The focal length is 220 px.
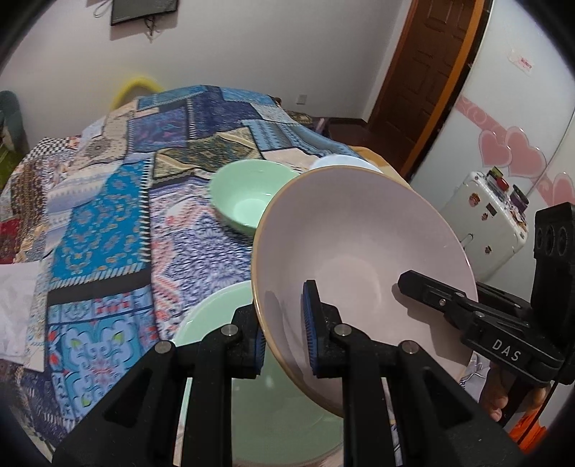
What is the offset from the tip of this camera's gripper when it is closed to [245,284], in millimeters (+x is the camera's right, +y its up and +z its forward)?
(-43, -19, 88)

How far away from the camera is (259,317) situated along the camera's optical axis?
8.0cm

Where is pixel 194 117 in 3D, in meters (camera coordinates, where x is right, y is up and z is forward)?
(-0.271, 0.334, 0.540)

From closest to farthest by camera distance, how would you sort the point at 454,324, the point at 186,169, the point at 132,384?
the point at 132,384
the point at 454,324
the point at 186,169

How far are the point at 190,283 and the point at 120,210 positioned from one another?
20.1 cm

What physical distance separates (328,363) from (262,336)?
2.9 centimetres

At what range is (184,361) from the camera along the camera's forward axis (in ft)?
0.204

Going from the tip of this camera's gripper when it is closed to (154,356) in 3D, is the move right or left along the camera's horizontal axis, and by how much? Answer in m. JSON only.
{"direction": "left", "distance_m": 0.046}

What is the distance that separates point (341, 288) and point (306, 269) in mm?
31

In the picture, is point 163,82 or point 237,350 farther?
point 163,82

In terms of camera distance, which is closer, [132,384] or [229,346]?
[132,384]

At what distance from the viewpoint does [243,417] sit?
14.4cm

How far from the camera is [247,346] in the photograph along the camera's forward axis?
0.238 ft

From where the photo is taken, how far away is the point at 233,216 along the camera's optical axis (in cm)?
31.1

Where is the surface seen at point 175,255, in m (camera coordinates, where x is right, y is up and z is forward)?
(-0.141, -0.029, 0.251)

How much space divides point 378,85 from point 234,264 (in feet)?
7.695

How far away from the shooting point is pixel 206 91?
0.601 m

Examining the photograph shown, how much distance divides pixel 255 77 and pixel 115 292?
1.599 metres

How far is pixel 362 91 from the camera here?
181.4 centimetres

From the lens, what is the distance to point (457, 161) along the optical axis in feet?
3.007

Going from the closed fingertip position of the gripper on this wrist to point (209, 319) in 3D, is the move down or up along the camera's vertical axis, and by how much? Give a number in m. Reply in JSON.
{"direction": "down", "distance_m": 0.049}

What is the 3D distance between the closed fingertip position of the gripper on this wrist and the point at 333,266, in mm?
38

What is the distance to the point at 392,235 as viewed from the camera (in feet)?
0.528

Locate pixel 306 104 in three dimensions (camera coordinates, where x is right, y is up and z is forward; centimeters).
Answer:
(16.3, 111.7, 169.5)

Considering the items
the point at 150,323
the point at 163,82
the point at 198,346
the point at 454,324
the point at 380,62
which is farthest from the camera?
the point at 380,62

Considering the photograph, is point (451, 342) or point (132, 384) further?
point (451, 342)

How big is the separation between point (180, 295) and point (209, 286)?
0.116 feet
